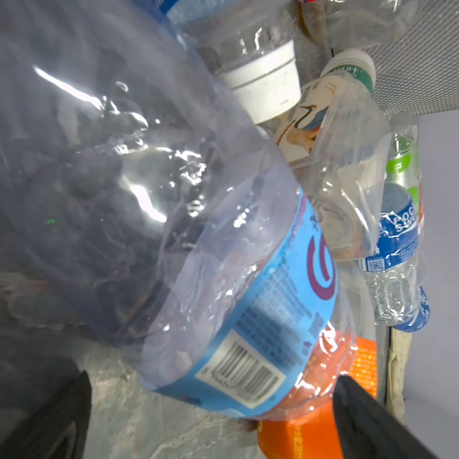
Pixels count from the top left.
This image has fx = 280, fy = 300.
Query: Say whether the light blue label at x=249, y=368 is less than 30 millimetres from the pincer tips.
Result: Yes.
